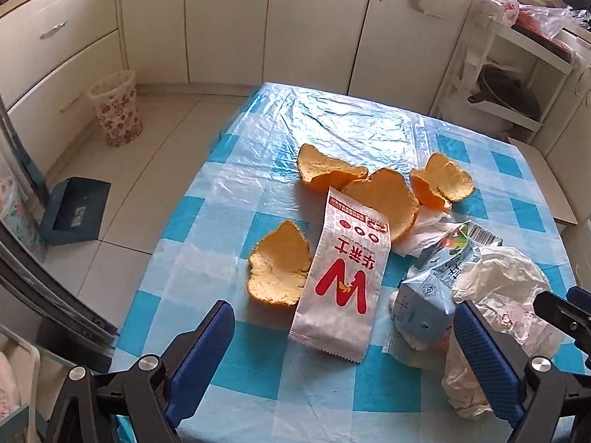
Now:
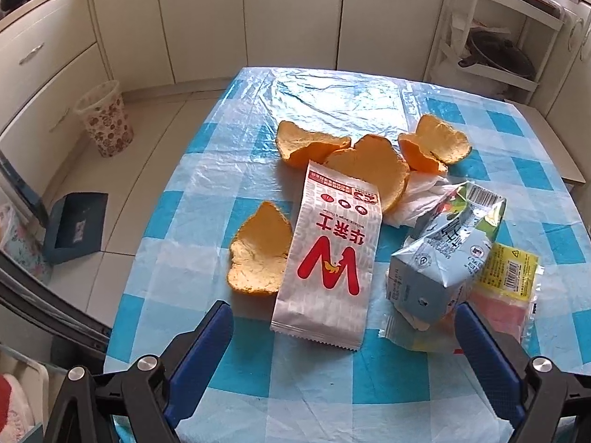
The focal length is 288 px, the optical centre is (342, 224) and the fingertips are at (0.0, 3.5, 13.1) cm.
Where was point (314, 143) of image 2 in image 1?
[335, 171]
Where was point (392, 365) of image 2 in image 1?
[390, 378]
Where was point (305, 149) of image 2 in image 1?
[326, 176]
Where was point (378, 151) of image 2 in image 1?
[391, 184]
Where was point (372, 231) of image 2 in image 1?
[381, 258]
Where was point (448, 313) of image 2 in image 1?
[445, 336]
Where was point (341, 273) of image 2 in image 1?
[352, 293]
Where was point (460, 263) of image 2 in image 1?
[459, 294]
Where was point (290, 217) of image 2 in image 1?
[308, 237]
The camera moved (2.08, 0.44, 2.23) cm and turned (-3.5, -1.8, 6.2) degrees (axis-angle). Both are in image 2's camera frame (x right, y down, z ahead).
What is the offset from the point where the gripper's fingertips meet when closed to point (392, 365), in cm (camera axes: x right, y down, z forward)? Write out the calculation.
Match in image 1: (390, 378)
Lens distortion: too large to triangulate
Depth by eye ≈ 18.2 cm
Right of the camera ≈ 3.5 cm
Down from the camera ≈ 9.9 cm
Offset = (right, down, depth) − fingertips = (3.5, 9.9, 18.2) − (0.0, 3.5, 13.1) = (3.5, 6.4, 5.1) cm
Between the fingers? no
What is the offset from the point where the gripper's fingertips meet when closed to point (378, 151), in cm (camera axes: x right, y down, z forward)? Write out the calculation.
Match in image 1: (391, 184)
Lens distortion: too large to triangulate
Depth by eye ≈ 26.1 cm
Right of the camera = (x − centre x) × depth ÷ focal length = (378 − 342) × 26.1 ÷ 288 = 3.3 cm
Down from the camera = (y − centre y) × depth ÷ focal length = (151 − 224) × 26.1 ÷ 288 = -6.6 cm
Offset = (right, down, depth) − fingertips = (3.3, -6.6, 26.1) − (0.0, 3.5, 13.1) = (3.3, -10.1, 13.0) cm
Between the fingers? no
